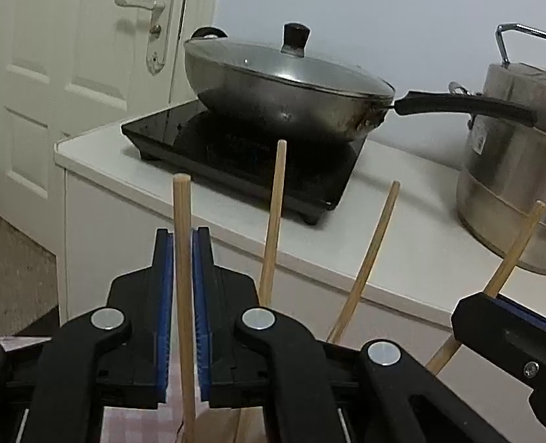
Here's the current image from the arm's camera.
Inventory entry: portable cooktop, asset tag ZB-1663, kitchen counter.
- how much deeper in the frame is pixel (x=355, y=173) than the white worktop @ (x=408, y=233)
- 135 mm farther.
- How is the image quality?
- The image is somewhat soft and grainy, with dim indoor lighting.
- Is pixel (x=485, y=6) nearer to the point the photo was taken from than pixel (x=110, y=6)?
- Yes.
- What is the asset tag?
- The asset tag is ZB-1663.
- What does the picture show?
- A black gripper is in front of several upright wooden sticks, with a lidded pan and a metal pot on a white counter behind them.
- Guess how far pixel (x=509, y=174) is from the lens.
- Looks like 459 mm.
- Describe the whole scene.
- Several thin wooden sticks stand in the foreground among black gripper parts with blue edges. Behind them, a lidded pan sits on a black cooktop on a white counter, with a tall metal pot to the right. A white panelled door is at the upper left.
